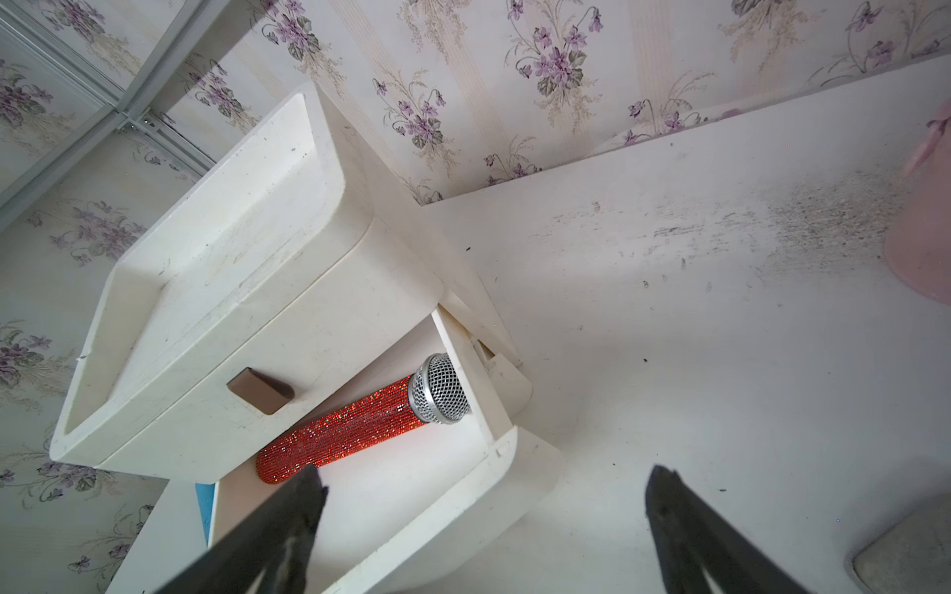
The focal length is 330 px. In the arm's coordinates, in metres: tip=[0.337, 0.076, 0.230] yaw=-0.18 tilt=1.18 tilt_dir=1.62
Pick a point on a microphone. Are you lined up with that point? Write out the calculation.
Microphone: at (424, 399)
Going straight down, the gripper lands at: (625, 540)
Error right in the picture ~ -0.099 m
Error up in the picture ~ 0.075 m
Picture right, in the arm's axes = (cos(yaw), sin(yaw)) = (cos(-0.18), sin(-0.18)) = (0.984, -0.179)
Picture up, in the arm's axes = (-sin(yaw), cos(yaw)) = (0.179, 0.984)
Move = error right * picture right + error up * picture up = -0.099 * (0.984, -0.179) + 0.075 * (0.179, 0.984) = (-0.084, 0.092) m
Target = tip + move = (0.337, 0.076) + (-0.084, 0.092) = (0.253, 0.168) m
Distance to move = sqrt((-0.084)**2 + 0.092**2) = 0.125 m
Lined up (within 0.02 m)? 0.125 >= 0.02, so no
